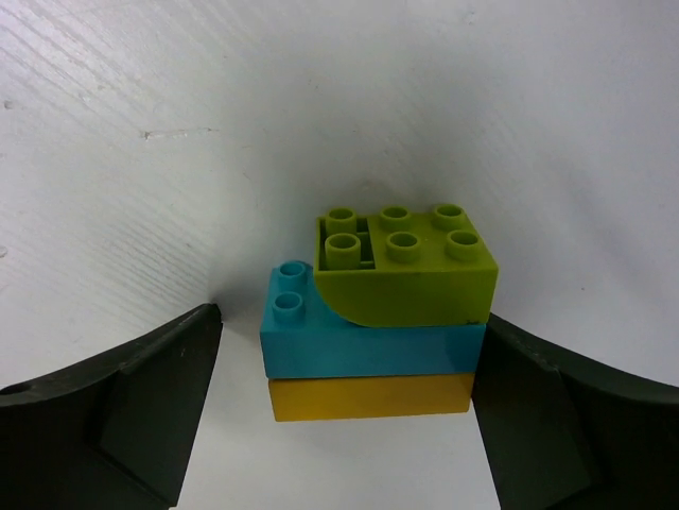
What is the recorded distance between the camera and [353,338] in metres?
0.11

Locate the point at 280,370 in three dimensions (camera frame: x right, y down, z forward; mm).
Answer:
(-15, 33, 117)

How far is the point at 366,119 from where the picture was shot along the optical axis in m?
0.11

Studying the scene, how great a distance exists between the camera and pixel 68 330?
0.15m

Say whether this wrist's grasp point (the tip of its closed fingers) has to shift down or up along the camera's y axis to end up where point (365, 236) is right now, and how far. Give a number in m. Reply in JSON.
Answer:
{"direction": "up", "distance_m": 0.026}

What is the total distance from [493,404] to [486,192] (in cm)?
6.1

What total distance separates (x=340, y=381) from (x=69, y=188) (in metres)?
0.10

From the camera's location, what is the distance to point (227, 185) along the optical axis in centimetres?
12.4

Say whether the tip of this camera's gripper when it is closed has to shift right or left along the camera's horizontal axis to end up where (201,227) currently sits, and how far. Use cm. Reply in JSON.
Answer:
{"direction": "left", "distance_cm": 4.3}

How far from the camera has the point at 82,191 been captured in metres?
0.12

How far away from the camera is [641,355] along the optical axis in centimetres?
16.7

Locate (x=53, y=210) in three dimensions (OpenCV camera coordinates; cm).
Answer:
(-8.7, -1.3, 12.7)

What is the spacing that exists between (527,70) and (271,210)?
8.1 cm

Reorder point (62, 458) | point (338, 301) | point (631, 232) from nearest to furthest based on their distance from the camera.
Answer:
1. point (62, 458)
2. point (338, 301)
3. point (631, 232)

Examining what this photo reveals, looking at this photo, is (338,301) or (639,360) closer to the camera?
(338,301)

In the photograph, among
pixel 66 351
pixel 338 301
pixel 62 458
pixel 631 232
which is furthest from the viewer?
pixel 66 351

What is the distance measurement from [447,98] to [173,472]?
0.12m

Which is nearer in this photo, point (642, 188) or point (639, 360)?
point (642, 188)

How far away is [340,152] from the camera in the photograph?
0.12 metres

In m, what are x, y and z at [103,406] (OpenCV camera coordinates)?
(-0.044, 0.029, 0.079)

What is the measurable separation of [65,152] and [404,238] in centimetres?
9.8

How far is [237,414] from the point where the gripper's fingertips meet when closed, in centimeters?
7.4

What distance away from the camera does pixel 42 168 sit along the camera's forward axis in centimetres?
12.0

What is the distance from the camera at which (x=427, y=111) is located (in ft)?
0.37

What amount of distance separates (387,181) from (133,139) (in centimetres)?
7.3

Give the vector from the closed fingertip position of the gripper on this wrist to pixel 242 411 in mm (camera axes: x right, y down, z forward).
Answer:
(-41, 48, 32)
